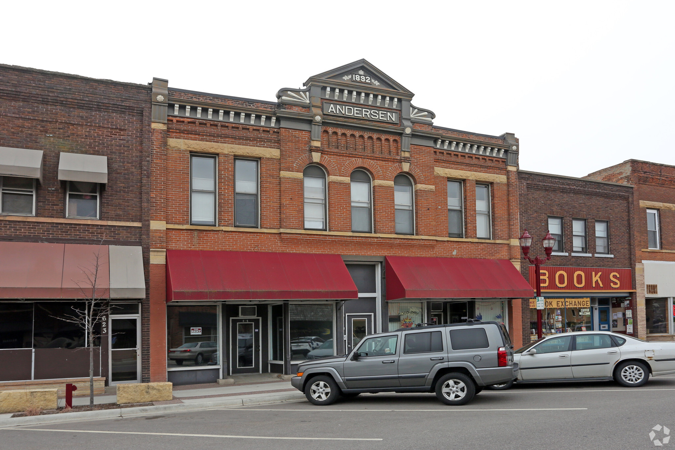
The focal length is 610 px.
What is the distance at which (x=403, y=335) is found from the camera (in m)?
13.3

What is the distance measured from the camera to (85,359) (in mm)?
16391

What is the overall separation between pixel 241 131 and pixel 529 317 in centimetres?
1299

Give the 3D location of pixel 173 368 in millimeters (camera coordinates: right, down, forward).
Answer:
(-4708, 4118, 17516)

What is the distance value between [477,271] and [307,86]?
28.4 feet

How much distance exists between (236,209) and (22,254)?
6.06m

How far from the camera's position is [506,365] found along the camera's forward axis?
40.9 feet

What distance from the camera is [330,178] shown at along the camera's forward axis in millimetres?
20078

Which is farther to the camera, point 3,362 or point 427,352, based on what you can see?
point 3,362

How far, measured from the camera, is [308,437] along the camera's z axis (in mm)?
9656

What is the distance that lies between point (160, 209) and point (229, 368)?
5357mm

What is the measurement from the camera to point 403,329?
13.6 meters

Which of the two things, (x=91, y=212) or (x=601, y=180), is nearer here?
(x=91, y=212)

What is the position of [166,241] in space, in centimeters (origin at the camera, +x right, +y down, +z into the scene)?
(-493, 47, 1761)

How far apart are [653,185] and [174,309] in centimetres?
2155

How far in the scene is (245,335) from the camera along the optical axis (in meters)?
19.5

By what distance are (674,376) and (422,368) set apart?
807 cm

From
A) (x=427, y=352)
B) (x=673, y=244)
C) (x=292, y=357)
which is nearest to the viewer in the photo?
(x=427, y=352)

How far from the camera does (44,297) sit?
1505cm

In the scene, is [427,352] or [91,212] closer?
[427,352]

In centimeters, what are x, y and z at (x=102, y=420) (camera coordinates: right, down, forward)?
(-484, 403, 1261)

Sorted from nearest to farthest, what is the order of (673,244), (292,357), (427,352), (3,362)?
(427,352)
(3,362)
(292,357)
(673,244)

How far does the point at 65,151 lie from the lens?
16.8 m
